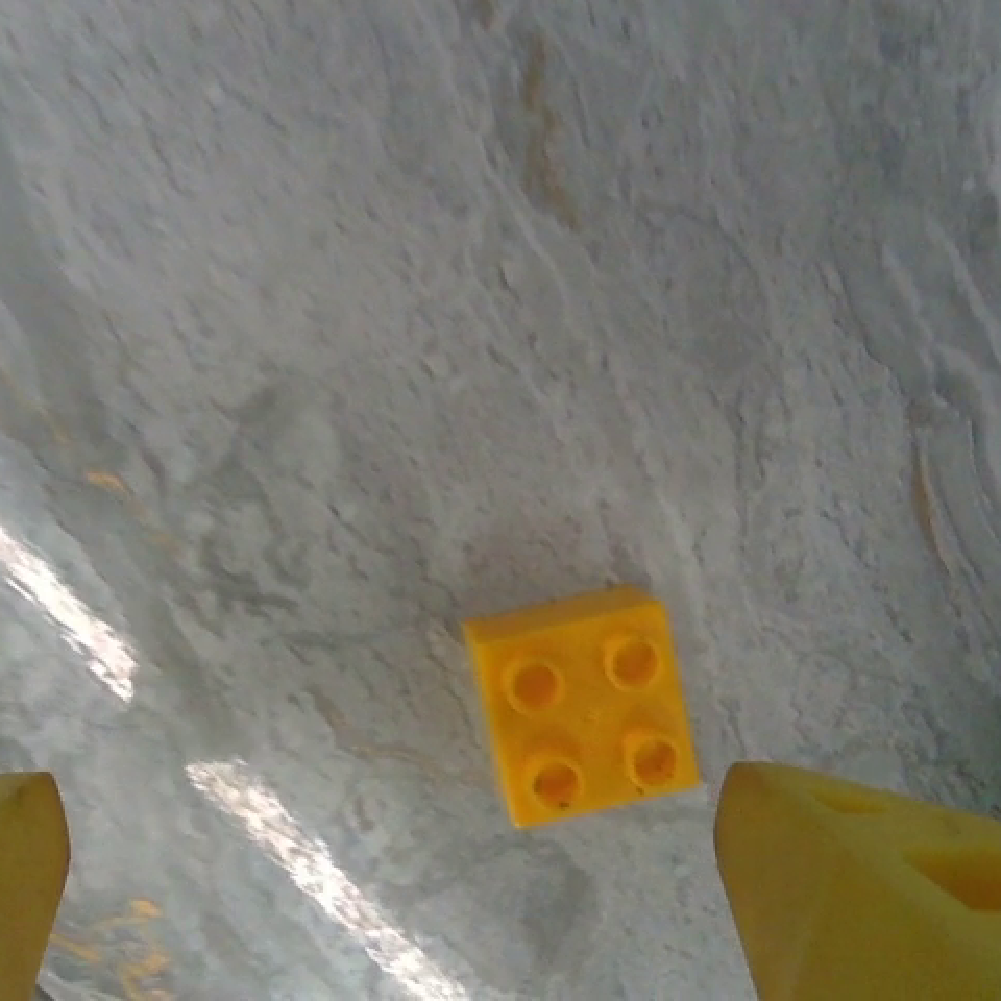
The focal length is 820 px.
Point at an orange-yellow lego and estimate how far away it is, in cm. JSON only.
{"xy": [578, 672], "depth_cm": 13.0}
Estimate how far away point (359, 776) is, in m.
0.149
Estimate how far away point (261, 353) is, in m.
0.145
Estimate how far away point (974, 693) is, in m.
0.152
